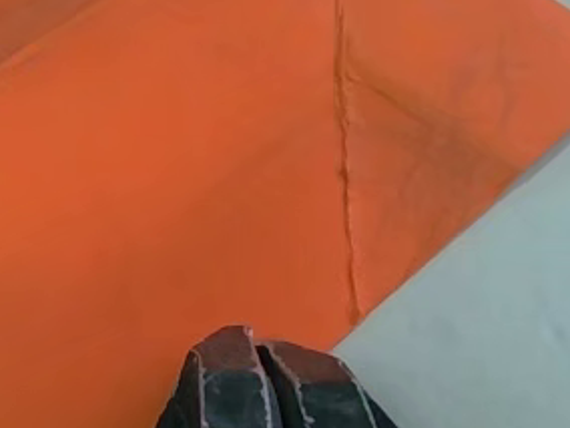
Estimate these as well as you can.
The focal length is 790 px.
Q1. From where this photo was taken, how far away is the spot at pixel (119, 59)? Tell me briefly.
A1. Roughly 13.1 cm.

Q2. Is the spot at pixel (358, 254) at less than 5 cm from the camera? (Y/N)
A2. N

Q3. How far is the spot at pixel (334, 173) from where the picture was taken? Tell me briefly.
A3. 11.9 cm, roughly.

